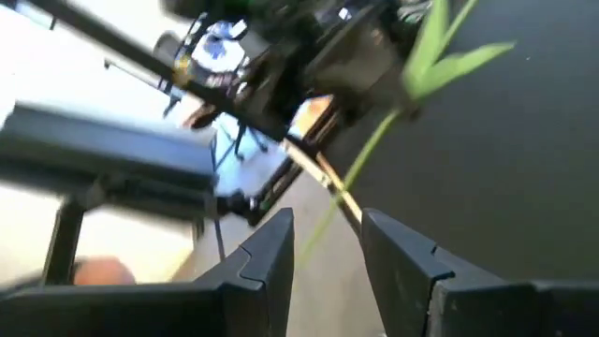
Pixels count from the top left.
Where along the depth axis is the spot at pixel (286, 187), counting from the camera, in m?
0.847 metres
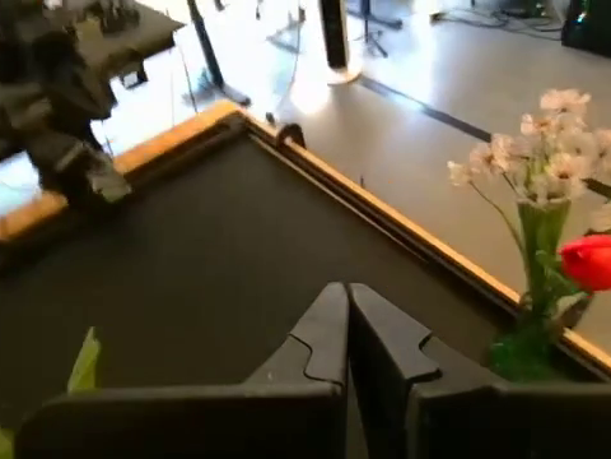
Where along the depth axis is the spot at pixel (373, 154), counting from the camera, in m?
2.182 metres
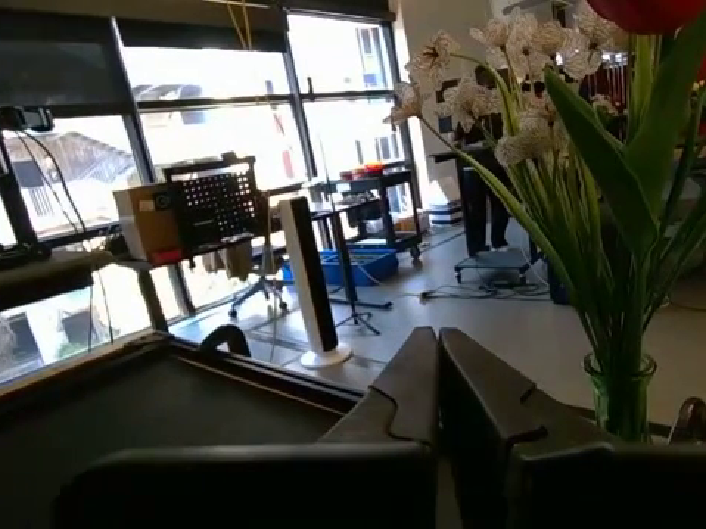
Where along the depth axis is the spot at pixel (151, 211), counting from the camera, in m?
2.379 metres
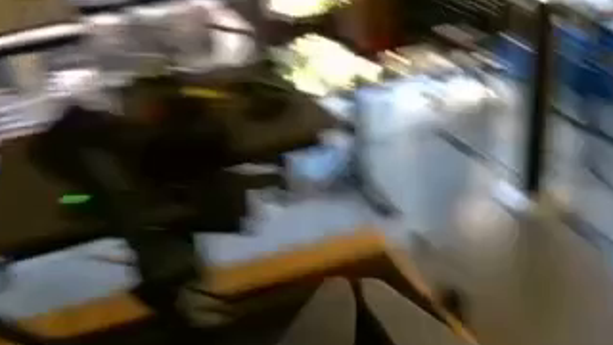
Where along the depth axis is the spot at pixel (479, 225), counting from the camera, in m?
2.768 metres
